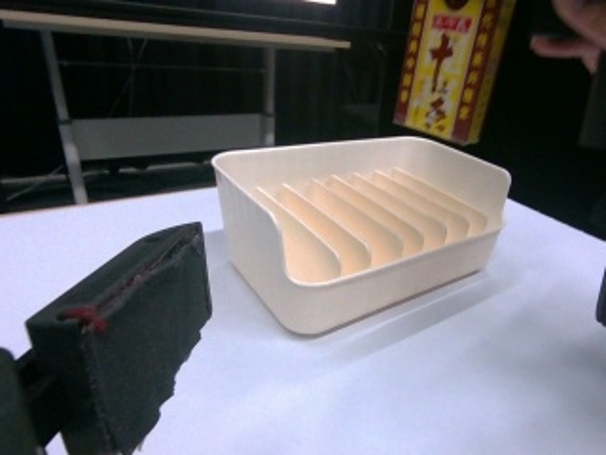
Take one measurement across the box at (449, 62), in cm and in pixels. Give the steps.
Physical size ≈ 6.3 cm
Endpoints: (405, 52), (495, 74)
Size in the image = √((495 − 405)² + (74 − 52)²) = 93 px
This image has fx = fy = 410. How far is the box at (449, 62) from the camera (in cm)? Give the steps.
Depth = focal length × physical size / size in the image = 410 × 6.3 / 93 = 27.8 cm
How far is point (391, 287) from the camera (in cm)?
30.5
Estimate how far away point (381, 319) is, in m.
0.311
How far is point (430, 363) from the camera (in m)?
0.278
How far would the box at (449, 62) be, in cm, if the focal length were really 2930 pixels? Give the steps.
Depth = focal length × physical size / size in the image = 2930 × 6.3 / 93 = 198.5 cm
